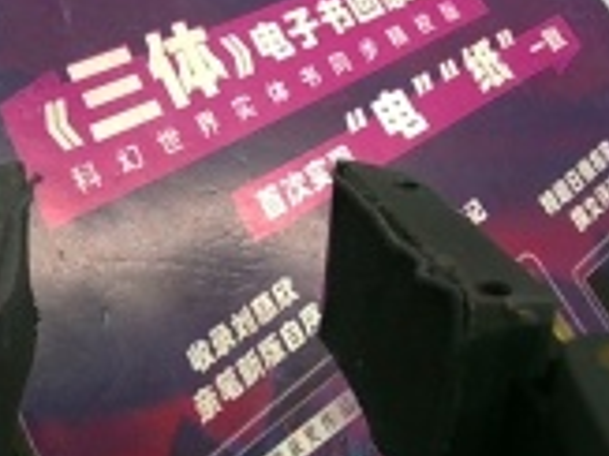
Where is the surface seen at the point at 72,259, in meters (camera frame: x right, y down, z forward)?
(-0.039, 0.006, 0.133)

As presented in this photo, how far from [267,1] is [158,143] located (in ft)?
0.150

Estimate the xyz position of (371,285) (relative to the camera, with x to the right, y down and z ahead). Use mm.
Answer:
(7, 6, 94)

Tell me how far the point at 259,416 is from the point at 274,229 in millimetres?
35

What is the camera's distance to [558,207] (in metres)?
0.194

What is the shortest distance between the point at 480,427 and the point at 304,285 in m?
0.076

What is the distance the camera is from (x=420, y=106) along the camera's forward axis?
0.185 meters

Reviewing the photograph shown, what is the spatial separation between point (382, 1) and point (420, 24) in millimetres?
10

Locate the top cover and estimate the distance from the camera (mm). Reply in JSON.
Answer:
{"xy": [259, 76], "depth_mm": 166}

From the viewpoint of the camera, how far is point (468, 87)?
195 millimetres

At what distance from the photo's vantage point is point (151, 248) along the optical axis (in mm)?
141

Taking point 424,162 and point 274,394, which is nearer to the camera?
point 274,394

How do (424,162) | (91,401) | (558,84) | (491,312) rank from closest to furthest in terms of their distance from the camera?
(491,312), (91,401), (424,162), (558,84)

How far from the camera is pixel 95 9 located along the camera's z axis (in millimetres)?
151

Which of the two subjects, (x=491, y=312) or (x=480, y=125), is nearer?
(x=491, y=312)

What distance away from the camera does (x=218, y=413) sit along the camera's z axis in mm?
137

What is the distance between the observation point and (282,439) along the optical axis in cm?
14.1

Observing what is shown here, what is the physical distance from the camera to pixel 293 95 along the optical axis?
0.168 m
